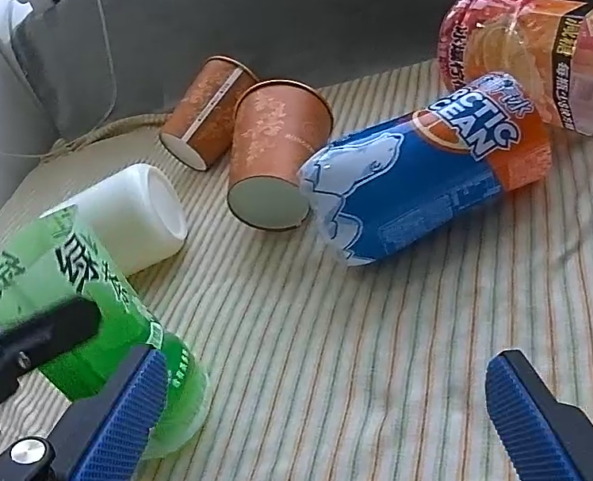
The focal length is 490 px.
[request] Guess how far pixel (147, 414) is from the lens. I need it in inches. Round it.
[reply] Pixel (147, 414) sits about 4 in away.
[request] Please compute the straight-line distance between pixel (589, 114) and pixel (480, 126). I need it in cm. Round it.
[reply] 9 cm or so.
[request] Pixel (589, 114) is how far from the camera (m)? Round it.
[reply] That's 0.24 m.
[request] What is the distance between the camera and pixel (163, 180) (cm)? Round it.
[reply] Maybe 35 cm.
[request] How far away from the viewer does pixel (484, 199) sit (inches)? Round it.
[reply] Pixel (484, 199) sits about 9 in away.
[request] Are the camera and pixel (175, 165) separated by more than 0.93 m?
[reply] No.
